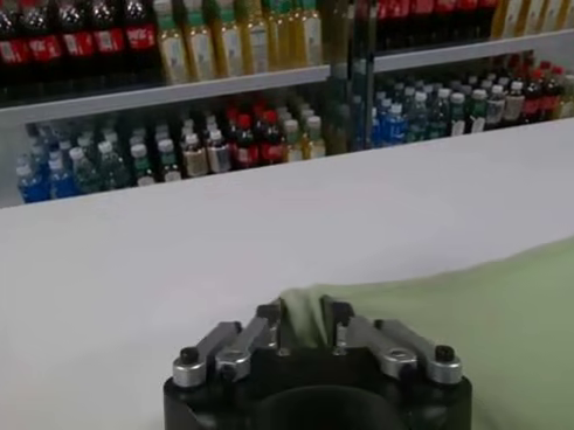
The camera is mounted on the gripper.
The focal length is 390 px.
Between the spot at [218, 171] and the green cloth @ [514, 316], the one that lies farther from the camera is the spot at [218, 171].
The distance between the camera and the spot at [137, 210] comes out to 13.7 in.
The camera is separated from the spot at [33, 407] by 7.8 in.
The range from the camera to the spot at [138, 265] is 11.3 in.
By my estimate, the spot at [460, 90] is 51.4 in from the camera.
